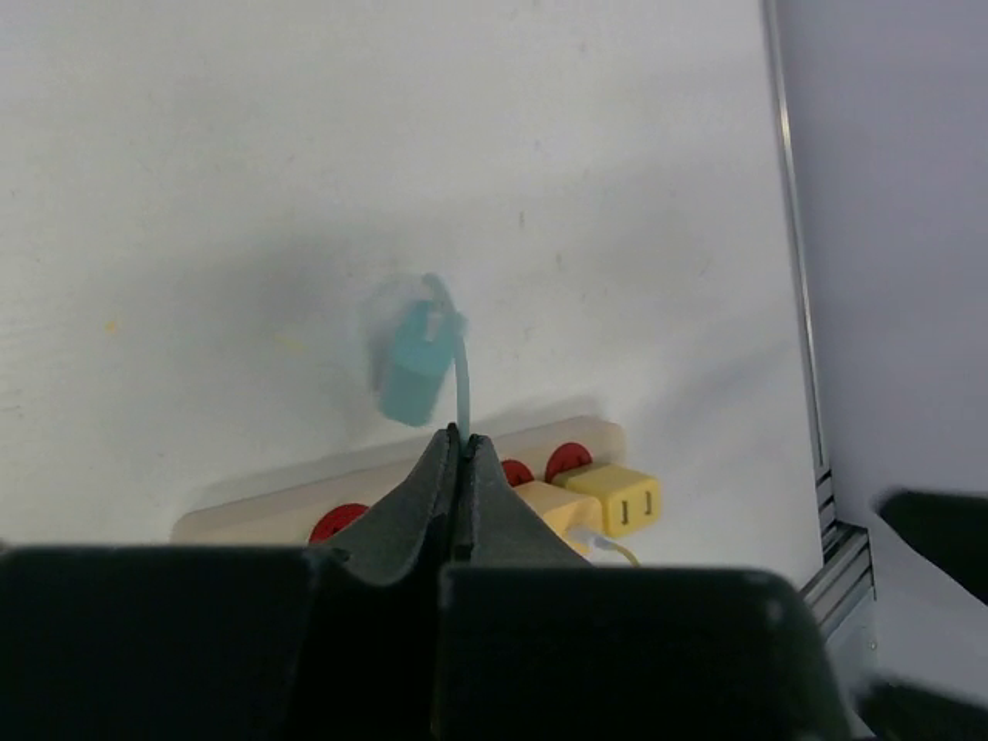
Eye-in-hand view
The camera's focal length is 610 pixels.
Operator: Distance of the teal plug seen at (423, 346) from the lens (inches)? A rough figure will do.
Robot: It's roughly 12 inches from the lens.
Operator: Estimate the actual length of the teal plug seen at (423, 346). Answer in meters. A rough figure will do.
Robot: Roughly 0.07 meters at its longest.
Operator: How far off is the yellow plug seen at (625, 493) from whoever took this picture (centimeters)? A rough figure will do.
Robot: Depth: 30 centimeters.
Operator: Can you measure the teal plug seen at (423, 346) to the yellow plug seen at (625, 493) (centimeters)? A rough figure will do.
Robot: Somewhere around 13 centimeters.
